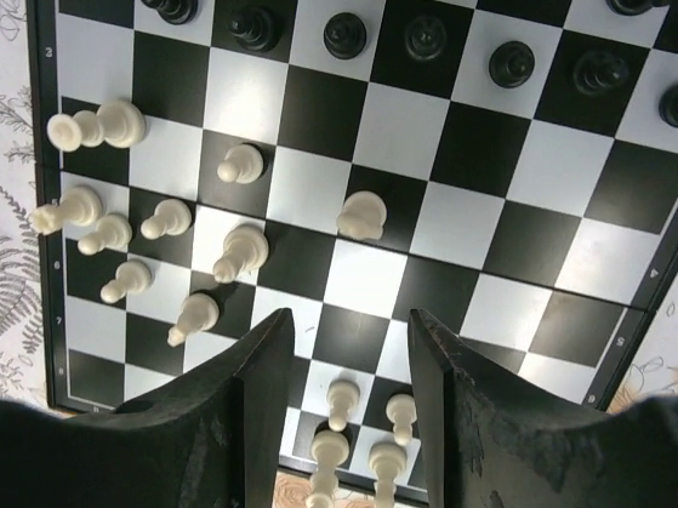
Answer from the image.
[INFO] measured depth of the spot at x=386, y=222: 199 millimeters
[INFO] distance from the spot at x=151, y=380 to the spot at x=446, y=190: 178 millimeters
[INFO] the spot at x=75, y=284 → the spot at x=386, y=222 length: 155 millimeters
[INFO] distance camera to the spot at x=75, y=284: 234 millimeters
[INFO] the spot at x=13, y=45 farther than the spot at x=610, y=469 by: 176 millimeters
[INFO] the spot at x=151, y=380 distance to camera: 248 millimeters
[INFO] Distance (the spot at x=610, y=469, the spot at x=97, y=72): 219 millimeters
